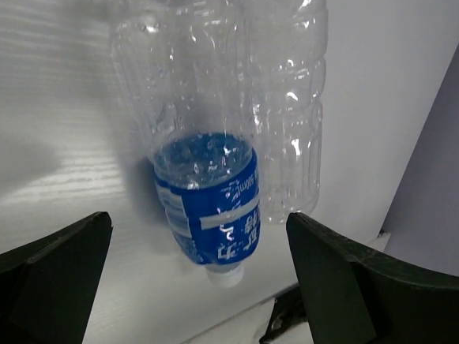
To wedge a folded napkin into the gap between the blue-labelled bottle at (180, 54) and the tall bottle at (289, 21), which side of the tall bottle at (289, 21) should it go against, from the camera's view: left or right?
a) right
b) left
b

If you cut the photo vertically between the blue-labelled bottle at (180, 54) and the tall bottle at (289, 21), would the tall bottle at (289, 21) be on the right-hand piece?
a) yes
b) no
a

